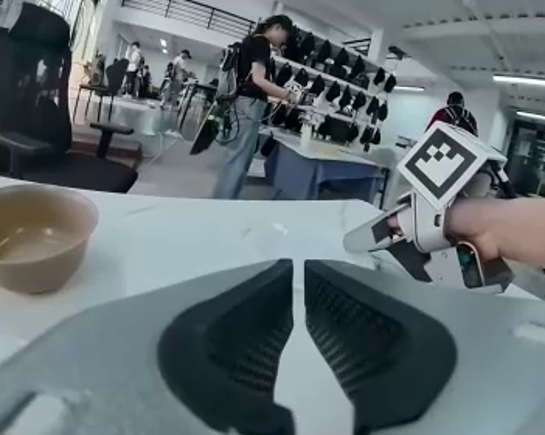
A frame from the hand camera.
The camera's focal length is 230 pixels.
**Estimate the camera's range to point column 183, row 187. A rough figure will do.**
222 cm, roughly.

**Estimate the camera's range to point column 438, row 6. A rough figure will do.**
183 cm, roughly.

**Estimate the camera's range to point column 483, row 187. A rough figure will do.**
18 cm, roughly.

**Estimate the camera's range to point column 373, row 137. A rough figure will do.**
302 cm, roughly.

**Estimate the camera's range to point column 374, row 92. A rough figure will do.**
275 cm, roughly.

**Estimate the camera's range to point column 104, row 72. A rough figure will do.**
203 cm, roughly.

